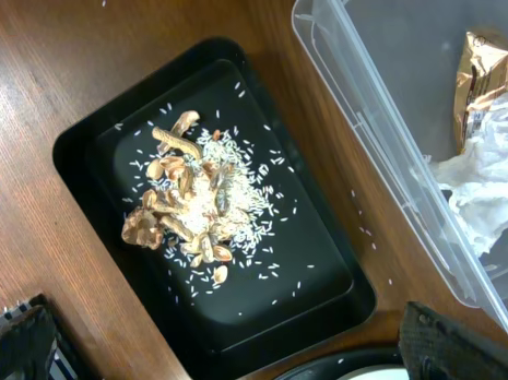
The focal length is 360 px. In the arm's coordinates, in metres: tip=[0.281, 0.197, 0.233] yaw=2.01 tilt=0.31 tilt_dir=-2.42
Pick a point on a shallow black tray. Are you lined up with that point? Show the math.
Shallow black tray: pixel (231, 332)
Where the gripper would land: (252, 192)
Gap right in the image ≈ -0.021 m
Gap up in the image ≈ -0.147 m
Image right, in the arm's axes = (cos(yaw), sin(yaw)) = (cos(2.01), sin(2.01)) = (-0.425, 0.905)
Image up, in the arm's axes = (-sin(yaw), cos(yaw)) = (-0.905, -0.425)
Move = gap right × image right + gap up × image up = -0.021 × (-0.425, 0.905) + (-0.147) × (-0.905, -0.425) = (0.142, 0.043) m
Target = tip + move = (0.281, 0.197) + (0.142, 0.043) = (0.423, 0.240) m
Length of the move = √(0.142² + 0.043²) = 0.148 m
Lined up (within 0.02 m)? 0.148 ≥ 0.02, so no
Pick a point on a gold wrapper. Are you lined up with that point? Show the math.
Gold wrapper: pixel (485, 80)
Where the gripper would land: (252, 192)
Gap right in the image ≈ 0.177 m
Gap up in the image ≈ 0.096 m
Image right, in the arm's axes = (cos(yaw), sin(yaw)) = (cos(2.01), sin(2.01)) = (-0.425, 0.905)
Image up, in the arm's axes = (-sin(yaw), cos(yaw)) = (-0.905, -0.425)
Move = gap right × image right + gap up × image up = 0.177 × (-0.425, 0.905) + 0.096 × (-0.905, -0.425) = (-0.162, 0.119) m
Target = tip + move = (0.281, 0.197) + (-0.162, 0.119) = (0.119, 0.316) m
Length of the move = √((-0.162)² + 0.119²) = 0.201 m
Lined up (within 0.02 m)? 0.201 ≥ 0.02, so no
